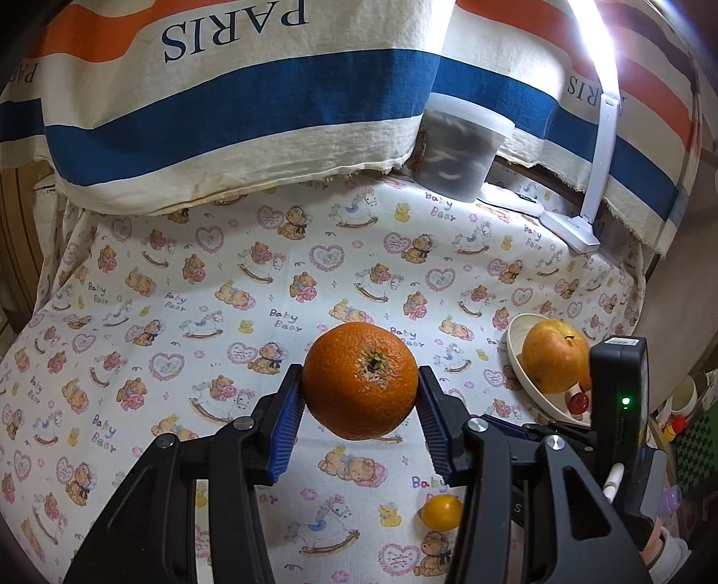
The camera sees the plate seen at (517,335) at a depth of 322 millimetres.
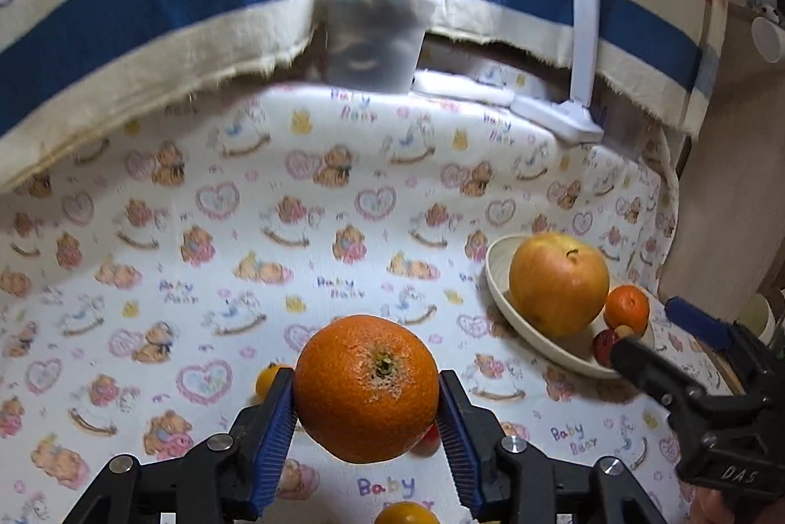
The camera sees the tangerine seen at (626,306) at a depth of 262 millimetres.
